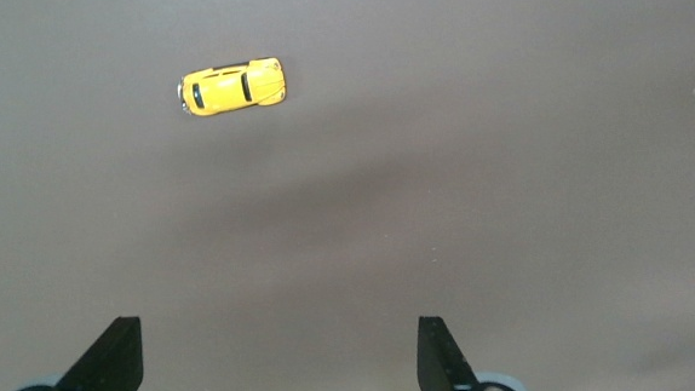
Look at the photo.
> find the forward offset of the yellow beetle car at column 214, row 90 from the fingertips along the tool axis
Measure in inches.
12.3 inches
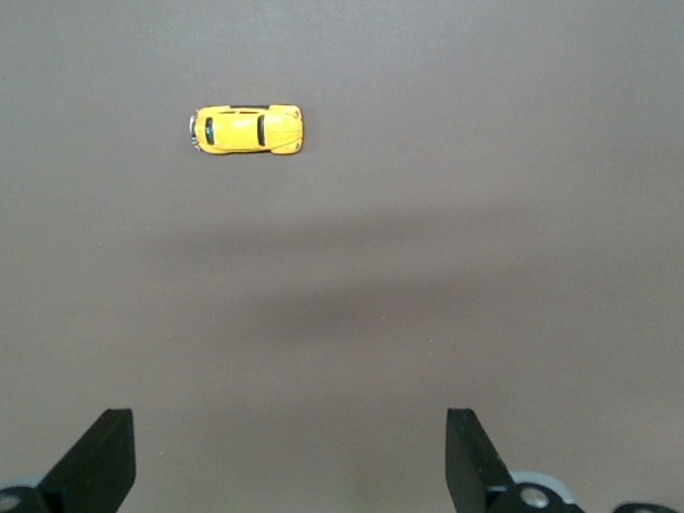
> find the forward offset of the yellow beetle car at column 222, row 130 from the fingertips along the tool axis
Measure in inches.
13.8 inches
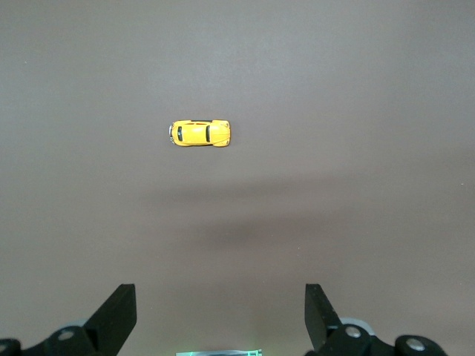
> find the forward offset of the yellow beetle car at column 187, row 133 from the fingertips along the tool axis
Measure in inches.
13.8 inches
